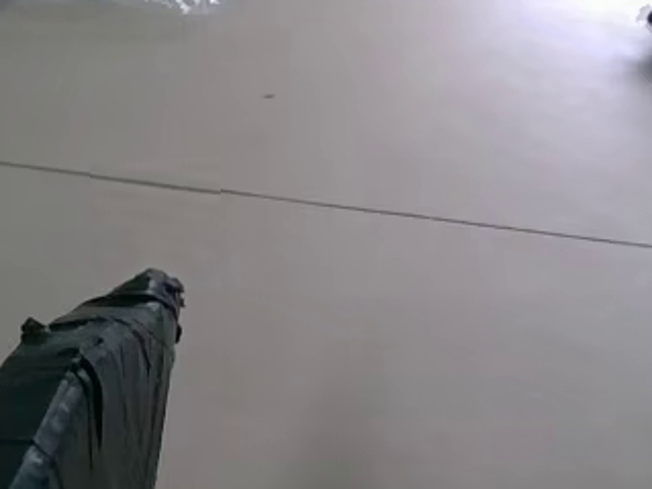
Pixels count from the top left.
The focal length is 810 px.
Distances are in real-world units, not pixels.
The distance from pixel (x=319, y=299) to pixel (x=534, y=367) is 6 centimetres.
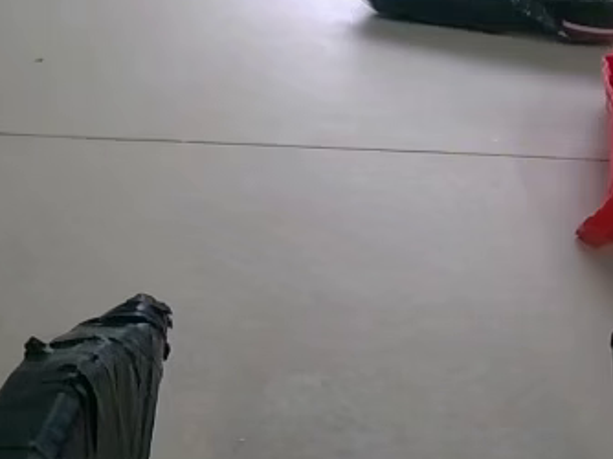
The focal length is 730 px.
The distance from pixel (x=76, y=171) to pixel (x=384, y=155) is 12 centimetres.
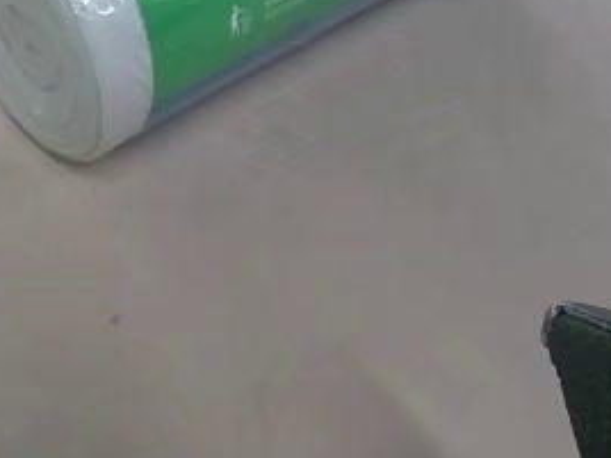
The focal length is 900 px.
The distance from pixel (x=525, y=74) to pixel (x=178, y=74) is 8 centimetres.
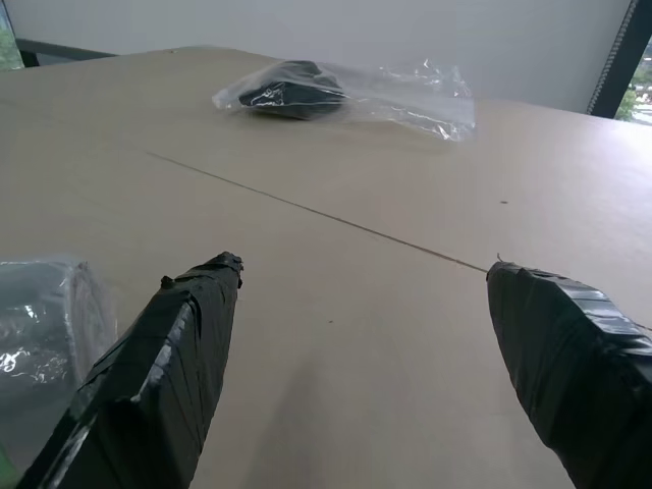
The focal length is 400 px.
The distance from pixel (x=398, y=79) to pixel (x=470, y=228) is 23 centimetres.
